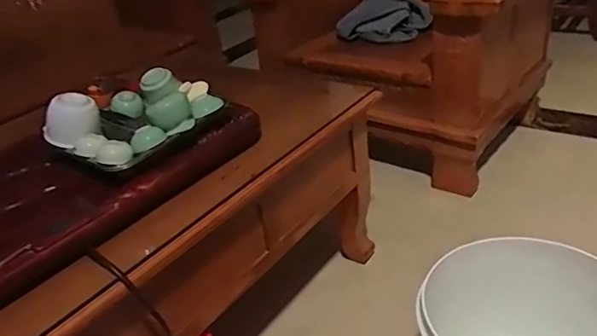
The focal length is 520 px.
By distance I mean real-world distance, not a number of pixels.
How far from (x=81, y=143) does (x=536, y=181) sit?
130.4 centimetres

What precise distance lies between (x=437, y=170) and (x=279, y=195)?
0.696 metres

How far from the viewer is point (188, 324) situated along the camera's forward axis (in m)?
0.929

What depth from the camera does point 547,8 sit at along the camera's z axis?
163.4 cm

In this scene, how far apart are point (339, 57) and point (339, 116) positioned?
696 mm

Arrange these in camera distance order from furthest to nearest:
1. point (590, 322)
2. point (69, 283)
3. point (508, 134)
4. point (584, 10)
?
1. point (584, 10)
2. point (508, 134)
3. point (590, 322)
4. point (69, 283)

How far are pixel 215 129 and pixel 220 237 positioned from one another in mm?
222

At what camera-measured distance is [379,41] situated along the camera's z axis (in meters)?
1.737

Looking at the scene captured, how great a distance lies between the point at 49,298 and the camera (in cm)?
70.4

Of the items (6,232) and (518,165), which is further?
(518,165)

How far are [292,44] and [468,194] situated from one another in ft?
2.450

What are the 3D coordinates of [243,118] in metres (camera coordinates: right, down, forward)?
(-0.107, -0.097, 1.023)

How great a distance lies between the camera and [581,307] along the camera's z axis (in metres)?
1.034

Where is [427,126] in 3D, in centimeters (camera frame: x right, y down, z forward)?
(37.3, -12.0, 151.4)

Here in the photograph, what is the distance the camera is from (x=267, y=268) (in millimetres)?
1033

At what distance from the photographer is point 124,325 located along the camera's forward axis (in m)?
0.742

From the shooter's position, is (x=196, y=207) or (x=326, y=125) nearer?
(x=196, y=207)

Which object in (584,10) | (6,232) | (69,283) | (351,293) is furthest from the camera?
(584,10)

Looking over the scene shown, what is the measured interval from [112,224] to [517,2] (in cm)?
124.2

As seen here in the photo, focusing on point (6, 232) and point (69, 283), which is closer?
point (69, 283)

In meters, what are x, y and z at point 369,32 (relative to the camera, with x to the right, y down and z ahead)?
(0.239, -0.453, 1.756)

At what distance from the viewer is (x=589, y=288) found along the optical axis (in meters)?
1.018

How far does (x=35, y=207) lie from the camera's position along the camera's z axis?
34.29 inches
